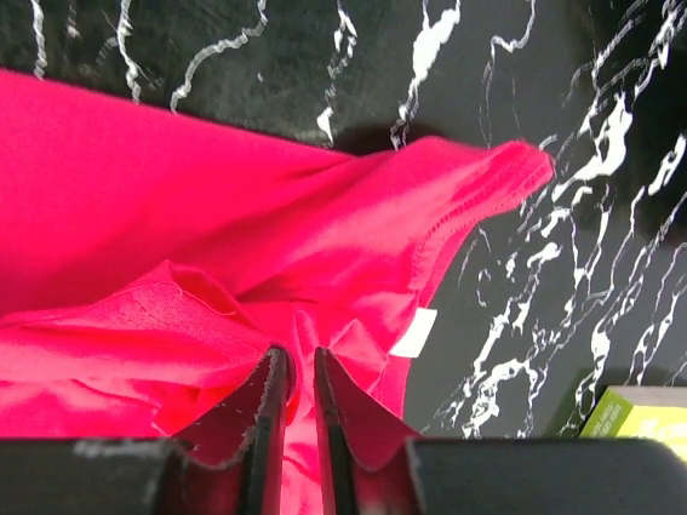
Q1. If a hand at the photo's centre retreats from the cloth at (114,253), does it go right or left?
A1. Right.

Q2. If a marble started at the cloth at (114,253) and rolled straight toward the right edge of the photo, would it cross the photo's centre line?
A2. Yes.

